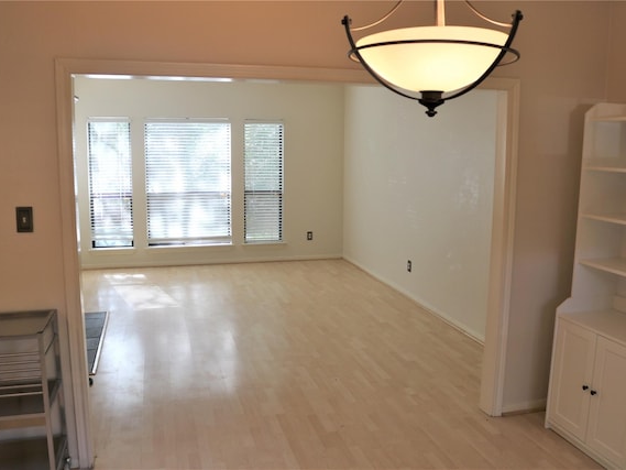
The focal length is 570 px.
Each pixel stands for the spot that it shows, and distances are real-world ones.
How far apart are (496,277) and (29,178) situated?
2598 mm

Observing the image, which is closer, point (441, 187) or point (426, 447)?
point (426, 447)

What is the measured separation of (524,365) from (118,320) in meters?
3.62

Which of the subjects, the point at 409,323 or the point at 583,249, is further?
the point at 409,323

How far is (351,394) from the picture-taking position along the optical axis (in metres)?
3.75

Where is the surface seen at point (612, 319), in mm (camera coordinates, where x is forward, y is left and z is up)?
(3138, -1651, -468)

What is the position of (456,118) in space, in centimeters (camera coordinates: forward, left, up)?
(510, -129, 105)

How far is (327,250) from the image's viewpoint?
8.29m

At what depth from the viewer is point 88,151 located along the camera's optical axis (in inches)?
287

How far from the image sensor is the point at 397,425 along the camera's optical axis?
334 centimetres

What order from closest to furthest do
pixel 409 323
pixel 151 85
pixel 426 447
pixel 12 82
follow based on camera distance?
pixel 12 82 → pixel 426 447 → pixel 409 323 → pixel 151 85

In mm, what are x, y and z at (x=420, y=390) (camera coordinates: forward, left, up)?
(3827, -727, -1047)

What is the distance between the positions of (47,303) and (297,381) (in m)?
1.82

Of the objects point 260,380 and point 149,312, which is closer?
point 260,380

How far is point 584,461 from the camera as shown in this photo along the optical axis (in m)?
2.99

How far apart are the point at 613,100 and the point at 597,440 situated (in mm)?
1908

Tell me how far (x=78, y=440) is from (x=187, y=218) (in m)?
5.08

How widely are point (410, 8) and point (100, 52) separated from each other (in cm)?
159

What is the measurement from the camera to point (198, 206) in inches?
307

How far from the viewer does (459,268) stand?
515 cm

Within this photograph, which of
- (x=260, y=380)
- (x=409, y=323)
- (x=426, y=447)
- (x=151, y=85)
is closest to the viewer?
(x=426, y=447)

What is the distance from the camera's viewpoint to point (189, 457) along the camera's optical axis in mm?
2984

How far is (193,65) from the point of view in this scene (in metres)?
2.76
